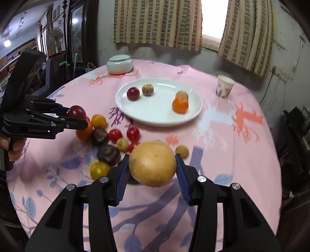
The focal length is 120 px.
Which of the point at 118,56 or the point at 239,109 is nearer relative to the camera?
the point at 239,109

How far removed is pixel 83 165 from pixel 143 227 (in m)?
0.161

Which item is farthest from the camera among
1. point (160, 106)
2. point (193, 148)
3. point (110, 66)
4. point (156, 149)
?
point (110, 66)

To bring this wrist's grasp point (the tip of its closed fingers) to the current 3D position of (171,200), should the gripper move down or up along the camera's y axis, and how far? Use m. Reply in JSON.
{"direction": "down", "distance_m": 0.085}

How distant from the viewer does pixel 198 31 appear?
682 mm

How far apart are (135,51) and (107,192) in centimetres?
133.6

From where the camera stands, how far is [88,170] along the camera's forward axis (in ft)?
0.636

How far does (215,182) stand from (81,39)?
5.653 feet

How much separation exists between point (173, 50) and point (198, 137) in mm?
994

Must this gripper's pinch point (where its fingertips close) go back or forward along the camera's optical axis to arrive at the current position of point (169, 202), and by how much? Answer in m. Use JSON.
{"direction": "forward", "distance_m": 0.035}

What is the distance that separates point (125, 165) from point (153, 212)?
0.117 meters

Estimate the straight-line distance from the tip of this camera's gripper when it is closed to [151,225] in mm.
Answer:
114

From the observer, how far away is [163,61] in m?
1.037

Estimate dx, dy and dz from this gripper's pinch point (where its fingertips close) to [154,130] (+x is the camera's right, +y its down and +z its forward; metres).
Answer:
(0.000, -0.028, 0.149)

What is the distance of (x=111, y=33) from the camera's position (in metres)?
1.021

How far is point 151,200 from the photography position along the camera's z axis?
16.6 centimetres

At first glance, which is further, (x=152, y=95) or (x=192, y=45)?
(x=192, y=45)

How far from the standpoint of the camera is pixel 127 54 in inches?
45.06

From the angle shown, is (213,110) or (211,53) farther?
(211,53)

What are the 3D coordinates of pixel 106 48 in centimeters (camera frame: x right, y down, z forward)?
(-59.9, -99.1, 118.7)

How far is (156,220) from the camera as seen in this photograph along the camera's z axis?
0.464 ft

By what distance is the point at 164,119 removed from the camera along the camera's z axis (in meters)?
0.297

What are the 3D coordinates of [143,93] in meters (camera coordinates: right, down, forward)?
(-0.031, -0.105, 0.364)

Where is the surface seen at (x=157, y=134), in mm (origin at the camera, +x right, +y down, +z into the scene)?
(11, 17, 270)

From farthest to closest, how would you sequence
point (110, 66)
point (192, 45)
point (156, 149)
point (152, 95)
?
1. point (192, 45)
2. point (110, 66)
3. point (152, 95)
4. point (156, 149)

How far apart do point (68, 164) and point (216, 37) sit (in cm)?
123.6

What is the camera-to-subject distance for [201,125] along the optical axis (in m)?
0.293
